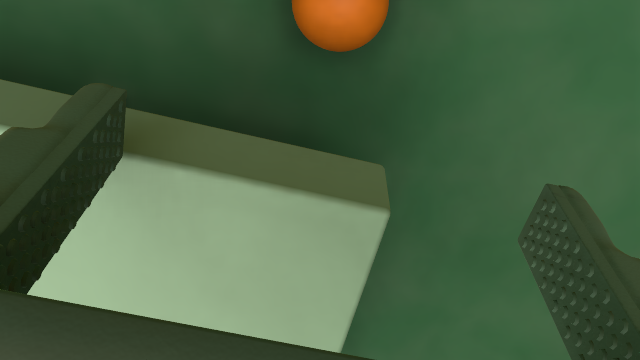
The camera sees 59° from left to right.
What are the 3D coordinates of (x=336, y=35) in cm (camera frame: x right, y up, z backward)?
(0.5, 4.8, -19.0)

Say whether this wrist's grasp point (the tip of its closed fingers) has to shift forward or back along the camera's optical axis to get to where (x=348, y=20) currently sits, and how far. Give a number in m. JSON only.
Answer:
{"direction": "forward", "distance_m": 0.033}

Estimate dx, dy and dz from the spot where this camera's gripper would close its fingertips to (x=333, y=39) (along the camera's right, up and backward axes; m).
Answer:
(0.001, 0.044, -0.039)

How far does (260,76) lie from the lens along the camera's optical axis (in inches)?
9.09

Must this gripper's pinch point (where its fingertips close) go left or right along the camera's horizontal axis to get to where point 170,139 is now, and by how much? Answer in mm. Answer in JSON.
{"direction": "left", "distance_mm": 49}

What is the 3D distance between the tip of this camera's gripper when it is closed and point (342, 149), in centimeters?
9.4

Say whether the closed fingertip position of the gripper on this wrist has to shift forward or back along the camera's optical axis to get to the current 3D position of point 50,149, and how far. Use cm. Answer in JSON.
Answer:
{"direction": "back", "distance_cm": 4.2}

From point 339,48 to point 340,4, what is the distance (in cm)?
1.8

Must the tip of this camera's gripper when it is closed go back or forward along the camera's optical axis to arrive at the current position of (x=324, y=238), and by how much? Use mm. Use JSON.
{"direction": "forward", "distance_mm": 19}

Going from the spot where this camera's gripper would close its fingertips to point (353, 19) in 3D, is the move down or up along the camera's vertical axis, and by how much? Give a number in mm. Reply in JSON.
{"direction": "up", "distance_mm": 49}

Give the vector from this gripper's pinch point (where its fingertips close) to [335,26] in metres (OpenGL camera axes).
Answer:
(0.001, 0.048, -0.035)

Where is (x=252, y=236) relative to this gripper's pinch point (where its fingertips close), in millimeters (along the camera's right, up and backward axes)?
(-24, -20, -20)

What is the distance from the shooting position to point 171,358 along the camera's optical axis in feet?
0.20

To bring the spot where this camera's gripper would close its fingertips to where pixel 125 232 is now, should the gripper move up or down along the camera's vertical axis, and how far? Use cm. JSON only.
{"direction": "down", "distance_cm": 1.9}

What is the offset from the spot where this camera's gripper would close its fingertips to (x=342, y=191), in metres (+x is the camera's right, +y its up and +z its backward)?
(0.003, -0.006, -0.017)

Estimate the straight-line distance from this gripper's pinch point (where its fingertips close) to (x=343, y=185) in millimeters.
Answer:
21

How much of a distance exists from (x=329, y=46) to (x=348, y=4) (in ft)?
0.06

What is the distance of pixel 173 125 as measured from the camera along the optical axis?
180 mm

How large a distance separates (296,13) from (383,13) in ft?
0.10

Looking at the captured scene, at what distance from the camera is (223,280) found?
0.18 meters
